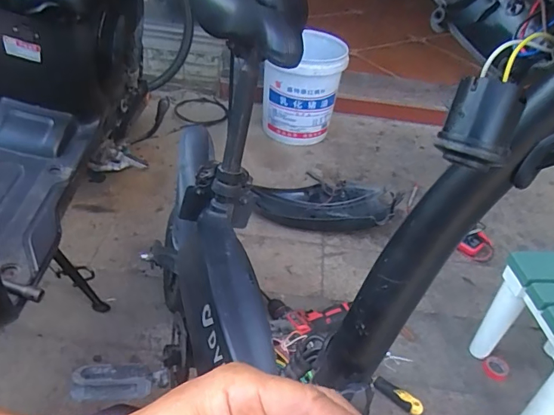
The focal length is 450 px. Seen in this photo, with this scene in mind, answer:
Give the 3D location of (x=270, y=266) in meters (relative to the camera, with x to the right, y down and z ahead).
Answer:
(-0.016, 0.154, 1.176)

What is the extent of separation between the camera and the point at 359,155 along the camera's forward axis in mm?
1619

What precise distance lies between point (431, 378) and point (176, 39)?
151.7cm

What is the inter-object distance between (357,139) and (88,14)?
1.072 meters

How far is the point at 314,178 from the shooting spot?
58.97 inches

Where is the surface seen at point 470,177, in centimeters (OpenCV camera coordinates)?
(11.0, -1.7, 25.4)

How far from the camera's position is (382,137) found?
172.8 centimetres

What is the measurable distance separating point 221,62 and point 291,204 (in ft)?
2.573

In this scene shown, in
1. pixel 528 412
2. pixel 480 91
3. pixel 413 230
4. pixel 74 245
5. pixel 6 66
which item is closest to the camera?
pixel 480 91

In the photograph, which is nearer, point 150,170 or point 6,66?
point 6,66

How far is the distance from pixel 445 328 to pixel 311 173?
2.198ft

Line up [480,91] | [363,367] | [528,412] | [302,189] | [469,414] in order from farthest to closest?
[302,189] > [469,414] > [528,412] > [363,367] > [480,91]

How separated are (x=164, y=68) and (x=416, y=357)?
1412 millimetres

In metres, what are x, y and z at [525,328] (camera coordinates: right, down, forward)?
(0.603, 0.295, 1.089)

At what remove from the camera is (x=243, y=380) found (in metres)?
0.206

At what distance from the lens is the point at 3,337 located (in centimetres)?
96.2

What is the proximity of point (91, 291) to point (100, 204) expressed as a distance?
34.4cm

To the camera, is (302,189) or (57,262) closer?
(57,262)

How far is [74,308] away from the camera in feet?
3.302

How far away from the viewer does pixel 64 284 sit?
3.360ft

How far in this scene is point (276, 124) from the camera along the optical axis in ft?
5.270

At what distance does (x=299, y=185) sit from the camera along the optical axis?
4.856 ft

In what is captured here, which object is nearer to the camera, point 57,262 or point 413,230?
point 413,230
